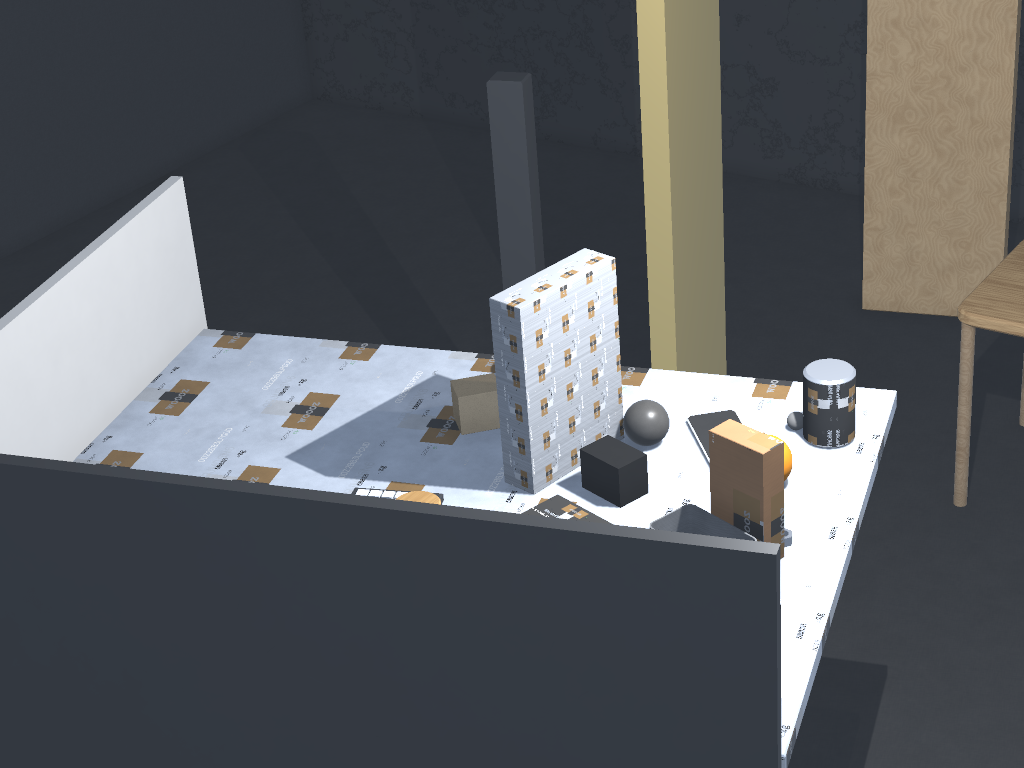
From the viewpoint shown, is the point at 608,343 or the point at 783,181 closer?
the point at 608,343

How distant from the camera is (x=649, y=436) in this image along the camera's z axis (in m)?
2.728

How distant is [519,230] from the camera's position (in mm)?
3822

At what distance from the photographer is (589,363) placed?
2.675m

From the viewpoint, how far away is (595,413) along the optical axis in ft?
8.920

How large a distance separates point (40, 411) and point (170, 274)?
1.363 feet

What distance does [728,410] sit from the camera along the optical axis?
2821mm

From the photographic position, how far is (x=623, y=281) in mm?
5136

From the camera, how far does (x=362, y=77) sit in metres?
6.412

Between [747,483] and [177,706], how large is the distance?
758 millimetres

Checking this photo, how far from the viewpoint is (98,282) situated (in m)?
2.869

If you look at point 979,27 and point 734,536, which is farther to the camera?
point 979,27

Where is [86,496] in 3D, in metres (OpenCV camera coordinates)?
(-0.481, 0.127, 2.166)

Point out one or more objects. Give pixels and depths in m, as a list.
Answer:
- box [475, 403]: 2.810 m
- block [614, 471]: 2.602 m

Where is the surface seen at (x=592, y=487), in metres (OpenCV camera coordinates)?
(0.112, 0.144, 2.657)

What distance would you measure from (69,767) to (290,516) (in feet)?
1.816

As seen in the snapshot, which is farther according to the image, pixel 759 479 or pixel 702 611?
pixel 759 479

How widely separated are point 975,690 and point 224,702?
1.739 metres
